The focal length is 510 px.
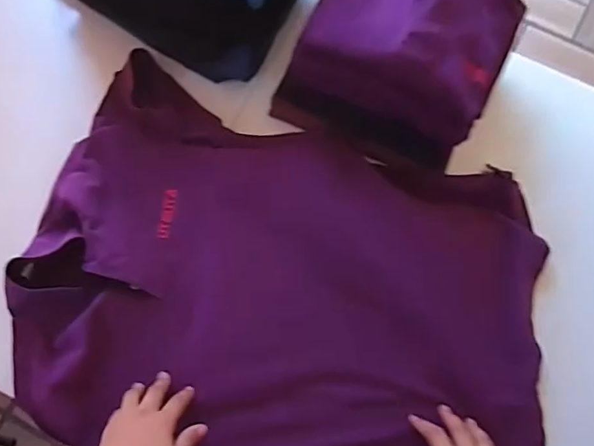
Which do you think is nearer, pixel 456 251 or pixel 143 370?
pixel 143 370

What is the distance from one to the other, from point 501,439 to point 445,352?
0.116 metres

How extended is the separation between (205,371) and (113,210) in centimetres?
23.1

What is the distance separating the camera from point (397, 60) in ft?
1.982

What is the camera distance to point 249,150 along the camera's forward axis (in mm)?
692

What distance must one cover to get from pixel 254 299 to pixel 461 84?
1.110ft

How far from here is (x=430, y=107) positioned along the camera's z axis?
2.135 feet

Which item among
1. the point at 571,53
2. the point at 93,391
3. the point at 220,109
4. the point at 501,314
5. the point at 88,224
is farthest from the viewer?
the point at 571,53

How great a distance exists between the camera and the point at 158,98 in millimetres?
690

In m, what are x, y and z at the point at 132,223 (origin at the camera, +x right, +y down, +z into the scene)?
(-0.210, 0.002, 0.622)

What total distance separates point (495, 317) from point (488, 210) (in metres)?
0.137

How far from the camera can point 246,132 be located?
0.707m

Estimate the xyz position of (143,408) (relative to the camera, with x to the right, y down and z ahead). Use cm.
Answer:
(-16.4, 19.7, 50.1)

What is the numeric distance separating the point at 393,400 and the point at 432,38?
0.412 meters

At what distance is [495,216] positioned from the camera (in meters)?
0.694

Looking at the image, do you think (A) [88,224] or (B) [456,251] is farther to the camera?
(B) [456,251]

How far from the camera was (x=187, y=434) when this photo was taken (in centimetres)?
50.4

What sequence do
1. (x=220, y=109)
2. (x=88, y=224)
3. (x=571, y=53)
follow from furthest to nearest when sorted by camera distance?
(x=571, y=53) > (x=220, y=109) > (x=88, y=224)

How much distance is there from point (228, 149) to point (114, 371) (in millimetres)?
323

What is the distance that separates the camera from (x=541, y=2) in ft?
5.984

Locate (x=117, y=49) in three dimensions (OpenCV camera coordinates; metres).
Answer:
(-0.269, -0.249, 0.765)

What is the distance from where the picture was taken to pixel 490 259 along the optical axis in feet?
2.218

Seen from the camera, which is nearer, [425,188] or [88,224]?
[88,224]
